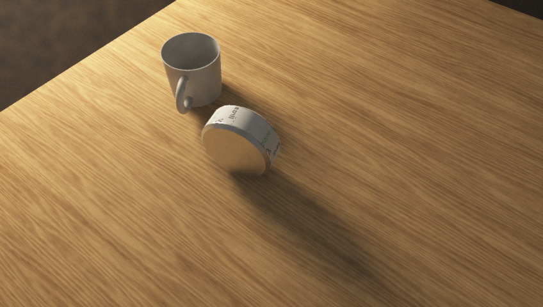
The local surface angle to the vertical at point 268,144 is 32 deg.
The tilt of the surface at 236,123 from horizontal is 1 deg.
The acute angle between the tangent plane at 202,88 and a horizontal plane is 87 deg.
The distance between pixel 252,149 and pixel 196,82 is 13.7 centimeters.
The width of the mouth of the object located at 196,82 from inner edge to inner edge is 7.1 centimeters.
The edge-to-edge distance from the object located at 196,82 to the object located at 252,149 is 4.6 centimeters.
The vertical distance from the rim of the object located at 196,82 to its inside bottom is 6.4 centimeters.
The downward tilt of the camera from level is 54 deg.
